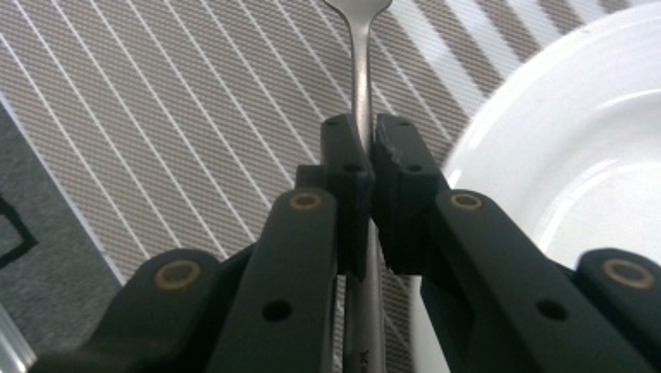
The spot at pixel (x=549, y=234) lies at a distance from the metal fork at (x=358, y=54) of about 0.10 metres.
Of the metal fork at (x=358, y=54) and the striped placemat at (x=188, y=105), the one nearer the lens is the metal fork.
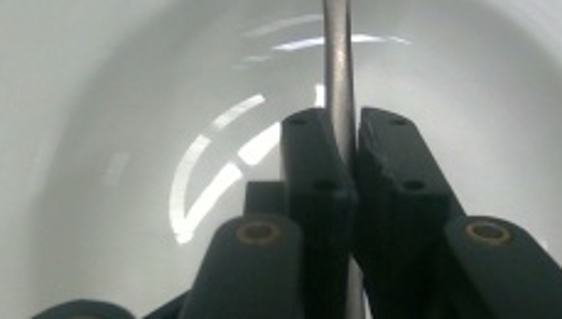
The spot at pixel (x=558, y=241) lies at a distance from the slim steel fork at (x=334, y=23) of about 0.09 metres.
Of the spot at pixel (x=195, y=92) and the slim steel fork at (x=334, y=23), the one nearer the lens is the slim steel fork at (x=334, y=23).
